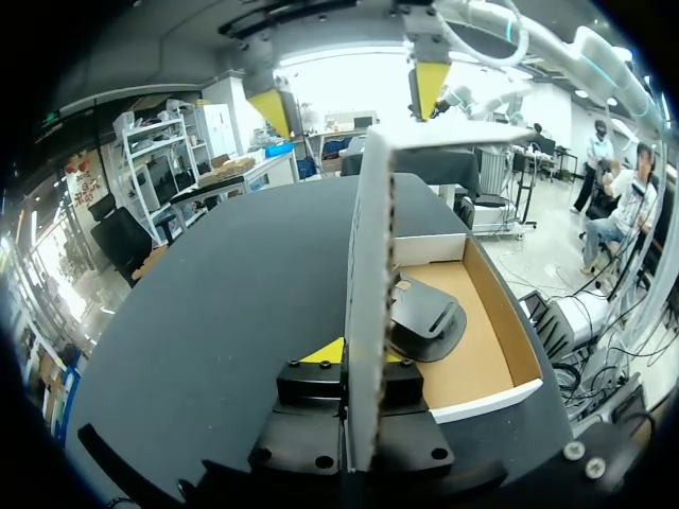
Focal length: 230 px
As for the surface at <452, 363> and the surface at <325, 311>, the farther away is the surface at <325, 311>.
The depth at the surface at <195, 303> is 27.5cm.
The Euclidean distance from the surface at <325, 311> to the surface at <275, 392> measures 10.6cm.
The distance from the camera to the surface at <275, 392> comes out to 16.8cm.
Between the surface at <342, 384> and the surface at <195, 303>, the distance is 30.8cm.
